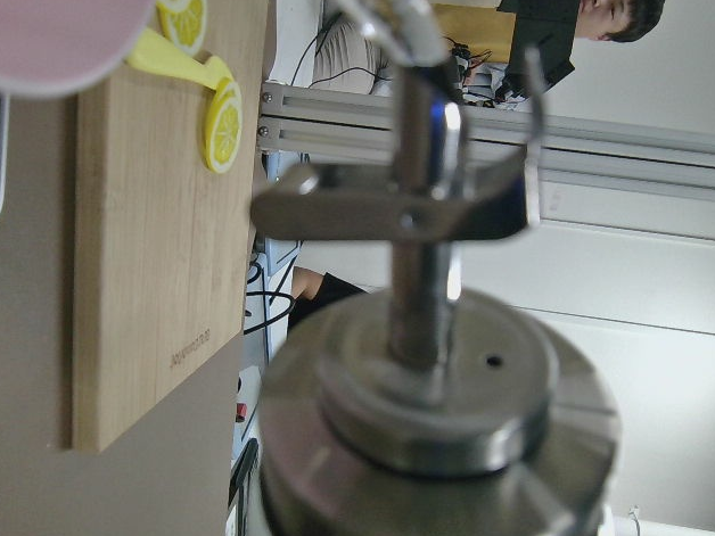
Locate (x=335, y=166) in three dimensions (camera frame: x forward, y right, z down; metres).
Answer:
(0.140, -0.006, -0.027)

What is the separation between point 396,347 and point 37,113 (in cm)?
20.2

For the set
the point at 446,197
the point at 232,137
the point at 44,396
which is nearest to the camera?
the point at 446,197

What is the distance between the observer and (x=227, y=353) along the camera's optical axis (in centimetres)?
54.2

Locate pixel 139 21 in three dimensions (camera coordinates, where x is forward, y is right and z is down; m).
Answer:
(0.085, -0.035, -0.040)

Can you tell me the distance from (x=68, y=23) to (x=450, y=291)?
0.09 m

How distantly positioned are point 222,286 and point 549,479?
0.37 m

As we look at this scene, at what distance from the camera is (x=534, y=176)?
115mm

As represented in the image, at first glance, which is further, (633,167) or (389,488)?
(633,167)

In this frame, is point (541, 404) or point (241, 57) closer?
point (541, 404)

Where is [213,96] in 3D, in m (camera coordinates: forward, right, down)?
(0.377, -0.103, -0.123)

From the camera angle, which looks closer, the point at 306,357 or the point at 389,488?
the point at 389,488

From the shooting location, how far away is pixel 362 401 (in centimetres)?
12.6

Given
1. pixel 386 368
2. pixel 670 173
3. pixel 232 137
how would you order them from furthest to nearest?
pixel 670 173 > pixel 232 137 > pixel 386 368

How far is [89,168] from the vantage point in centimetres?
26.3

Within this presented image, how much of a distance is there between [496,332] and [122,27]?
11.2cm

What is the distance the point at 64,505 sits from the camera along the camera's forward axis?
0.29m

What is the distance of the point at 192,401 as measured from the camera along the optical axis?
46.8 cm

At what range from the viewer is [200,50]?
1.143 ft

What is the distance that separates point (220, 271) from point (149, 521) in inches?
8.01

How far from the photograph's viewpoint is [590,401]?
0.13m

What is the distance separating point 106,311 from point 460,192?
23.3 cm

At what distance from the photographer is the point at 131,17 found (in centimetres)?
8.4
